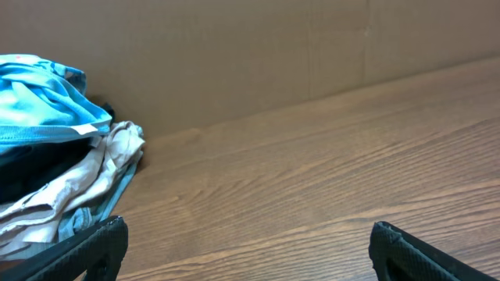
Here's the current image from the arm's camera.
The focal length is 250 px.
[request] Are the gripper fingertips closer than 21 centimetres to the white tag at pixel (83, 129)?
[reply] no
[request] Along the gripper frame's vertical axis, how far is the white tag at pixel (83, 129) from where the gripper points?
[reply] 7.1 centimetres down
